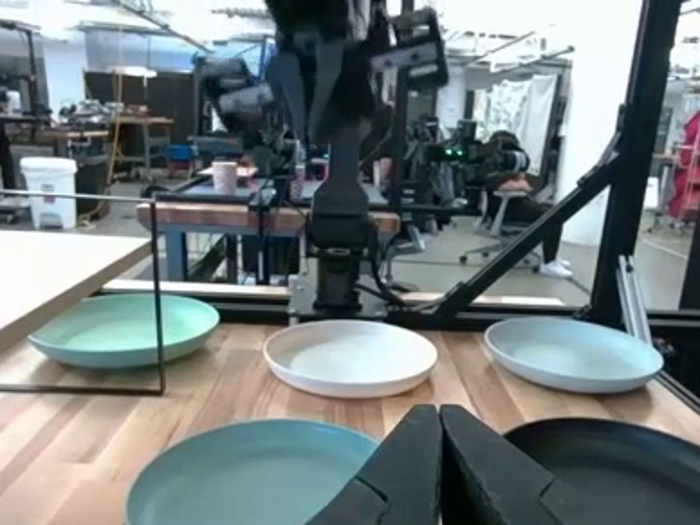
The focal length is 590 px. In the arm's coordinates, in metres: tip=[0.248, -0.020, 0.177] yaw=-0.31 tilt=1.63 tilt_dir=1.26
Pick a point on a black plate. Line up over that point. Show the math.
Black plate: pixel (664, 498)
Going straight down, the gripper lands: below the picture
Gap right in the picture ≈ 0.202 m
Gap up in the picture ≈ 0.276 m
Picture right, in the arm's axes = (cos(yaw), sin(yaw)) = (cos(-0.31), sin(-0.31)) = (0.952, -0.305)
Picture up, in the arm's axes = (-sin(yaw), cos(yaw)) = (0.305, 0.952)
Move = gap right * picture right + gap up * picture up = 0.202 * (0.952, -0.305) + 0.276 * (0.305, 0.952) = (0.276, 0.201) m
Goal = tip + move = (0.248, -0.020) + (0.276, 0.201) = (0.524, 0.181) m
Length of the move = sqrt(0.276^2 + 0.201^2) = 0.341 m
Already lined up (within 0.02 m)? 0.341 >= 0.02, so no
